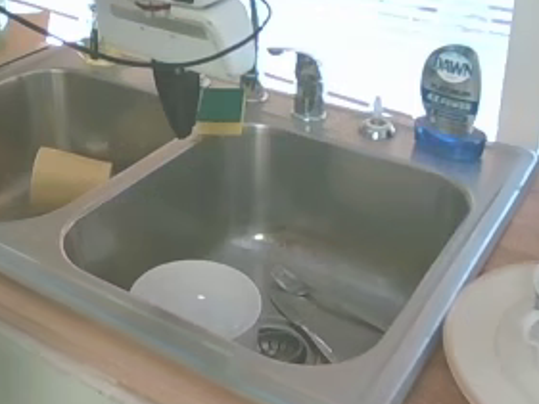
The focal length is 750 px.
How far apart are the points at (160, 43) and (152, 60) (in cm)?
3.8
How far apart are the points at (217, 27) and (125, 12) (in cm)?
14.1
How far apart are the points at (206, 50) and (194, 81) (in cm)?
7.9
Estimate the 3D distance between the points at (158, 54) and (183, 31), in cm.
5.2
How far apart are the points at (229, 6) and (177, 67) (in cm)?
10.4
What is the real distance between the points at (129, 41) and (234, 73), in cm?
14.6
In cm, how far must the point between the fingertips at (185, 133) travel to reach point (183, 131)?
1.8
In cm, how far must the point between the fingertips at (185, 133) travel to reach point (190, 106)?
4.1
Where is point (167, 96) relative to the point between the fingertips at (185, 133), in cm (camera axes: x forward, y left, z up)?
-2.6, 1.7, 4.0
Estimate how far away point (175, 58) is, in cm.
76.7
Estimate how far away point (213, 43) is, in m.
0.714
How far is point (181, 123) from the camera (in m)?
0.820
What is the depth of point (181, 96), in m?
0.800
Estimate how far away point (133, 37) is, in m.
0.801
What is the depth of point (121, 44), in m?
0.821
